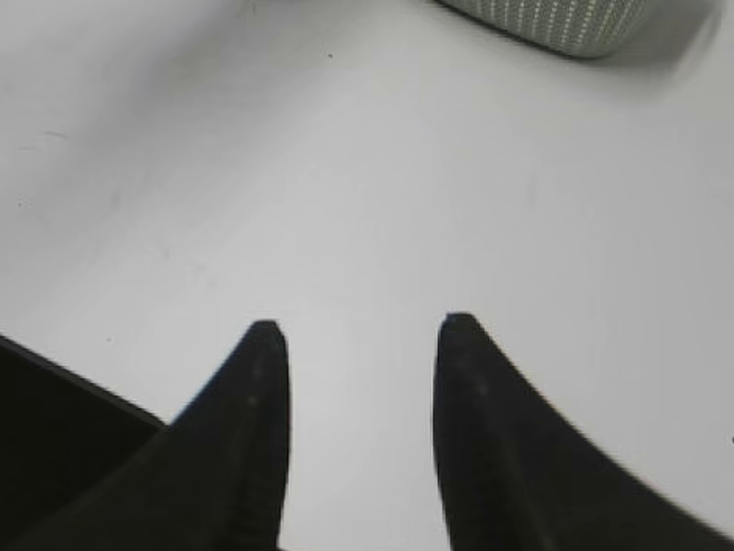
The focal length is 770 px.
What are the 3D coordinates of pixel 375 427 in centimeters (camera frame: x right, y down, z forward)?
(0.4, 6.8, 35.3)

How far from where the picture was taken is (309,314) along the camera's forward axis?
0.39m

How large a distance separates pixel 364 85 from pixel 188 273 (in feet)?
0.56

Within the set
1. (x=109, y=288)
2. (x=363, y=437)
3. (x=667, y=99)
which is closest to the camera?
(x=363, y=437)

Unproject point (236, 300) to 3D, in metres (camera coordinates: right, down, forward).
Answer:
(-0.066, 0.012, 0.391)

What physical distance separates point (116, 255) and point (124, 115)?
106 millimetres

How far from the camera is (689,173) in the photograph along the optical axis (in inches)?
17.37

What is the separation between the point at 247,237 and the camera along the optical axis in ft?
1.36

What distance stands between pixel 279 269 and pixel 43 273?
12.1 cm

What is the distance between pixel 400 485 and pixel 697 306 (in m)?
0.18

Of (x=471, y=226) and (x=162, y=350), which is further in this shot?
(x=471, y=226)

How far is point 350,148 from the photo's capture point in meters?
0.45

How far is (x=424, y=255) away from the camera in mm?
407

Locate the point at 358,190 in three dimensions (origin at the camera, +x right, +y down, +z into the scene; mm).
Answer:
(-5, -48, 433)

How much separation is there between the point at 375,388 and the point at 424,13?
289 millimetres

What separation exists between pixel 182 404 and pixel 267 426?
27.7 centimetres

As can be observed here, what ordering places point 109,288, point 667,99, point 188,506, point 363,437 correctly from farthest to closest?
point 667,99, point 109,288, point 363,437, point 188,506

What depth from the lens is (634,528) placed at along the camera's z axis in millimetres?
69

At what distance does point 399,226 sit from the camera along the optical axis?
41.8 cm

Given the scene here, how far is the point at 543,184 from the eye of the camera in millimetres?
436

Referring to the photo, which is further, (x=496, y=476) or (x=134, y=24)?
(x=134, y=24)

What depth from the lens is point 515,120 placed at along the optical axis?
46.6 cm
